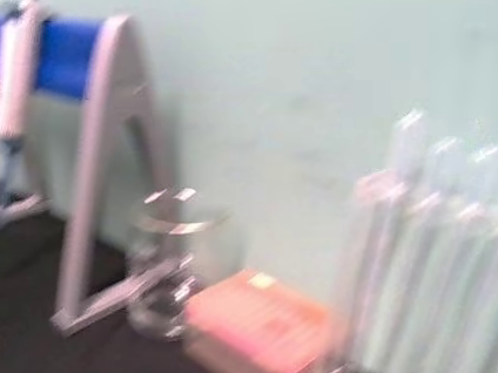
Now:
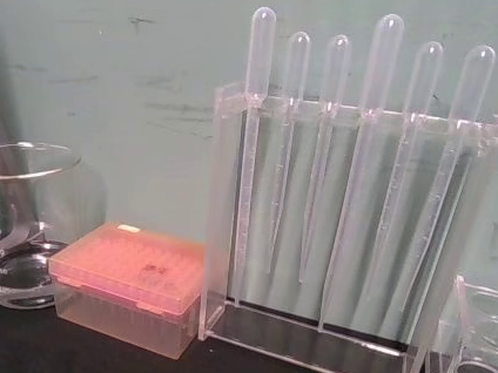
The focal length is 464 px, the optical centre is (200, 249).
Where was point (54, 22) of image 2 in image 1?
[224, 96]
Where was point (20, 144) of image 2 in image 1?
[180, 195]
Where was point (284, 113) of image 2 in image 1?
[421, 209]
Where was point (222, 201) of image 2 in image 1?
[349, 277]
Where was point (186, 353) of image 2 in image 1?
out of view
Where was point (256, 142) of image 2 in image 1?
[391, 227]
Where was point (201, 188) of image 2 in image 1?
[333, 257]
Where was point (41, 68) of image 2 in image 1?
[208, 132]
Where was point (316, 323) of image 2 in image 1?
out of view
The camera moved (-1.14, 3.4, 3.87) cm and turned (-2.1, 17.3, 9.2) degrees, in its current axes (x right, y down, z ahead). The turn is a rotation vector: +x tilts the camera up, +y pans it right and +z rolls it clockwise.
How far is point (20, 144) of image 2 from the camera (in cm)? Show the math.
In image 1: (180, 195)
Lens distortion: small
With the camera's turn undone = (180, 195) rotated by (2.1, -17.3, -9.2) degrees = (23, 190)
Disparity in y = 190 − 144 = 46 px
Pixels from centre = 190 − 249 = -59 px
Depth = (focal length × move down − pixels from centre × move ahead) / disparity = (464 × 3.4 − (-59) × 3.87) / 46 = (1577.6 − (-228.33)) / 46 = 1805.93 / 46 = 39.3 cm
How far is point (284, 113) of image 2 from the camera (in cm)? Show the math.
In image 1: (421, 209)
Lens distortion: small
With the camera's turn undone = (421, 209) rotated by (2.1, -17.3, -9.2) degrees = (258, 175)
Disparity in y = 175 − 113 = 62 px
Pixels from centre = 175 − 249 = -74 px
Depth = (focal length × move down − pixels from centre × move ahead) / disparity = (464 × 3.4 − (-74) × 3.87) / 62 = (1577.6 − (-286.38)) / 62 = 1863.98 / 62 = 30.1 cm
